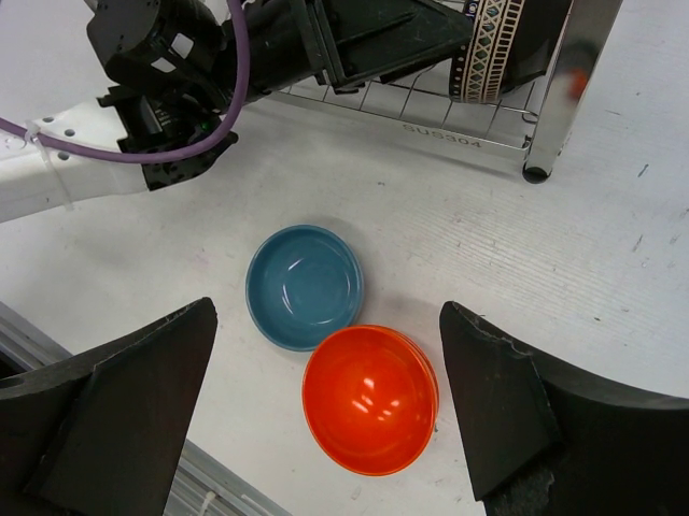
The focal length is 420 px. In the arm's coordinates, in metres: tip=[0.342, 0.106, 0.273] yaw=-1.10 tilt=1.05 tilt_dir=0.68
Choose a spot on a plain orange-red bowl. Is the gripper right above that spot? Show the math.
Plain orange-red bowl: at (369, 400)
Where the gripper would land: (431, 314)
Error right in the picture: about -0.044 m
Error up in the picture: about -0.071 m
Picture right, in the arm's axes = (cos(yaw), sin(yaw)) = (cos(-1.10), sin(-1.10)) = (0.454, -0.891)
Picture up, in the arm's axes = (-sin(yaw), cos(yaw)) = (0.891, 0.454)
Move = error right * picture right + error up * picture up = -0.044 * (0.454, -0.891) + (-0.071) * (0.891, 0.454) = (-0.083, 0.007) m
New position = tip + move = (0.342, 0.106) + (-0.083, 0.007) = (0.259, 0.113) m
Distance to move = sqrt((-0.083)^2 + 0.007^2) = 0.083 m
Lined up (within 0.02 m)? 0.083 >= 0.02, so no
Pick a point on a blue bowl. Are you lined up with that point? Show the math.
Blue bowl: at (305, 278)
Where the gripper would land: (431, 314)
Error right in the picture: about -0.125 m
Error up in the picture: about 0.036 m
Picture right, in the arm's axes = (cos(yaw), sin(yaw)) = (cos(-1.10), sin(-1.10)) = (0.454, -0.891)
Picture up, in the arm's axes = (-sin(yaw), cos(yaw)) = (0.891, 0.454)
Move = error right * picture right + error up * picture up = -0.125 * (0.454, -0.891) + 0.036 * (0.891, 0.454) = (-0.025, 0.128) m
New position = tip + move = (0.342, 0.106) + (-0.025, 0.128) = (0.317, 0.234) m
Distance to move = sqrt((-0.025)^2 + 0.128^2) = 0.130 m
Lined up (within 0.02 m)? 0.130 >= 0.02, so no
